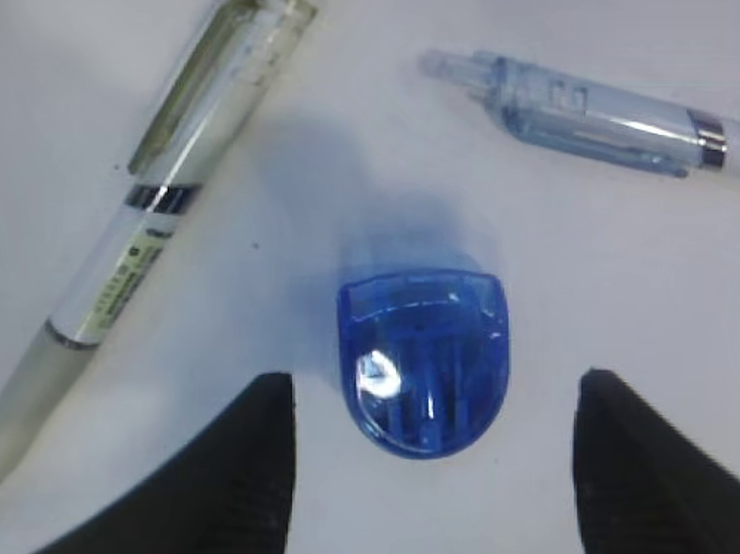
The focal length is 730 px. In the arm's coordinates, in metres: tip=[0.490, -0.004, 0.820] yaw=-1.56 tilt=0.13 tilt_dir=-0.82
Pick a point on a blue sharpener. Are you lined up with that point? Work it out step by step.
Blue sharpener: at (421, 362)
Going straight down, the gripper lands at: (418, 341)
Offset right in the image: about 0.000 m
Offset up in the image: about -0.004 m
Image right, in the arm's axes = (cos(yaw), sin(yaw)) = (cos(-1.56), sin(-1.56)) = (0.011, -1.000)
Image up, in the arm's axes = (-sin(yaw), cos(yaw)) = (1.000, 0.011)
Move = offset right * image right + offset up * image up = 0.000 * (0.011, -1.000) + (-0.004) * (1.000, 0.011) = (-0.004, 0.000) m
Goal = tip + move = (0.490, -0.004) + (-0.004, 0.000) = (0.486, -0.004) m
Length of the move = sqrt((-0.004)^2 + 0.000^2) = 0.004 m
Lined up (within 0.02 m)? 0.004 < 0.02, so yes
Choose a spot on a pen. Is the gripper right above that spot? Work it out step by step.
Pen: at (141, 230)
Going straight down, the gripper lands at: (418, 341)
Offset right in the image: about -0.055 m
Offset up in the image: about 0.025 m
Image right, in the arm's axes = (cos(yaw), sin(yaw)) = (cos(-1.56), sin(-1.56)) = (0.011, -1.000)
Image up, in the arm's axes = (-sin(yaw), cos(yaw)) = (1.000, 0.011)
Move = offset right * image right + offset up * image up = -0.055 * (0.011, -1.000) + 0.025 * (1.000, 0.011) = (0.024, 0.055) m
Goal = tip + move = (0.490, -0.004) + (0.024, 0.055) = (0.514, 0.051) m
Length of the move = sqrt(0.024^2 + 0.055^2) = 0.060 m
Lined up (within 0.02 m)? 0.060 >= 0.02, so no
